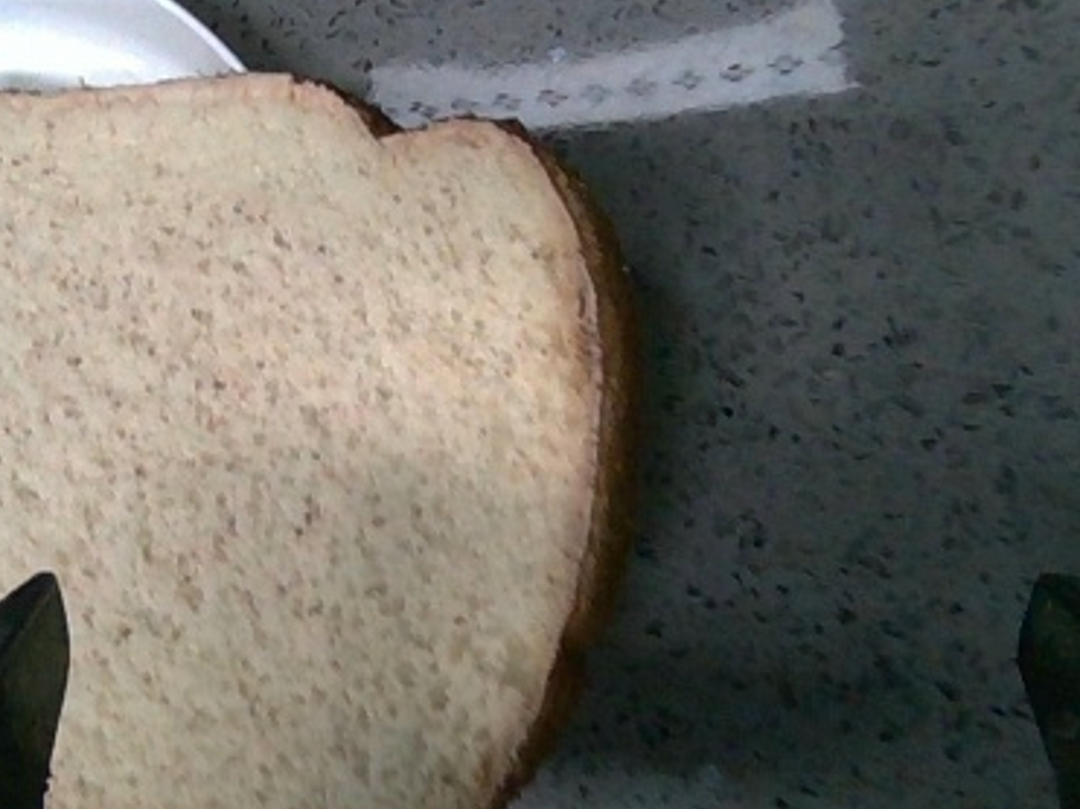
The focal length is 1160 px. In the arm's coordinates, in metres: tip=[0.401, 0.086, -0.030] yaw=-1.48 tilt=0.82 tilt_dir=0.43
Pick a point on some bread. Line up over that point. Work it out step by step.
Bread: pixel (228, 478)
Where the gripper would land: (586, 611)
Offset right in the picture ~ -0.048 m
Offset up in the picture ~ 0.016 m
Picture right, in the arm's axes = (cos(yaw), sin(yaw)) = (cos(-1.48), sin(-1.48)) = (0.091, -0.996)
Picture up, in the arm's axes = (-sin(yaw), cos(yaw)) = (0.996, 0.091)
Move = offset right * picture right + offset up * picture up = -0.048 * (0.091, -0.996) + 0.016 * (0.996, 0.091) = (0.012, 0.049) m
New position = tip + move = (0.401, 0.086) + (0.012, 0.049) = (0.413, 0.135) m
Distance to move = sqrt(0.012**2 + 0.049**2) = 0.050 m
Lined up already (within 0.02 m)? 0.050 >= 0.02, so no
